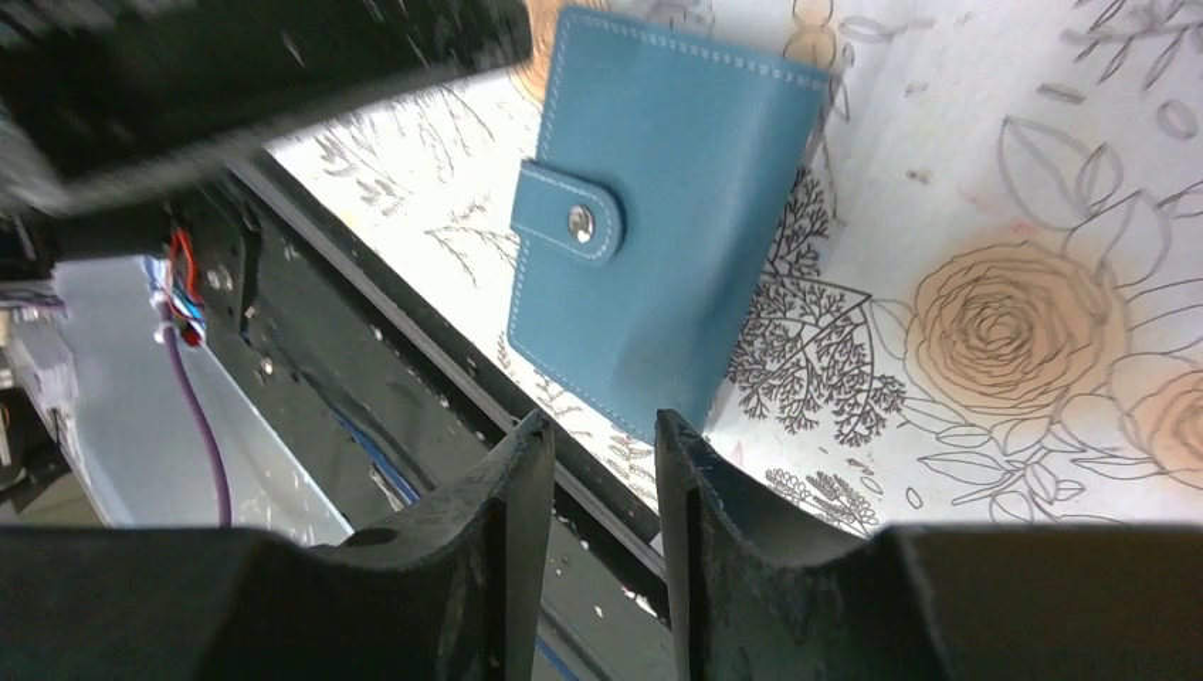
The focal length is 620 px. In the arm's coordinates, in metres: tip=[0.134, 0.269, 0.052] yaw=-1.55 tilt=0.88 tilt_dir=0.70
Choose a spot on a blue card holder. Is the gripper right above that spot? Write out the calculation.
Blue card holder: at (678, 112)
Going straight down, the gripper lands at: (663, 395)
Error right in the picture ≈ 0.005 m
Error up in the picture ≈ 0.073 m
Picture right, in the arm's axes = (cos(yaw), sin(yaw)) = (cos(-1.55), sin(-1.55)) = (0.021, -1.000)
Picture up, in the arm's axes = (-sin(yaw), cos(yaw)) = (1.000, 0.021)
Move = error right × picture right + error up × picture up = 0.005 × (0.021, -1.000) + 0.073 × (1.000, 0.021) = (0.073, -0.003) m
New position = tip + move = (0.134, 0.269) + (0.073, -0.003) = (0.207, 0.266) m
Distance to move = √(0.073² + (-0.003)²) = 0.073 m
Lined up (within 0.02 m)? 0.073 ≥ 0.02, so no
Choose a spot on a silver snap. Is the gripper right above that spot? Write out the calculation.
Silver snap: at (578, 216)
Going straight down, the gripper lands at: (663, 395)
Error right in the picture ≈ -0.025 m
Error up in the picture ≈ 0.049 m
Picture right, in the arm's axes = (cos(yaw), sin(yaw)) = (cos(-1.55), sin(-1.55)) = (0.021, -1.000)
Picture up, in the arm's axes = (-sin(yaw), cos(yaw)) = (1.000, 0.021)
Move = error right × picture right + error up × picture up = -0.025 × (0.021, -1.000) + 0.049 × (1.000, 0.021) = (0.048, 0.026) m
New position = tip + move = (0.134, 0.269) + (0.048, 0.026) = (0.182, 0.295) m
Distance to move = √(0.048² + 0.026²) = 0.055 m
Lined up (within 0.02 m)? 0.055 ≥ 0.02, so no
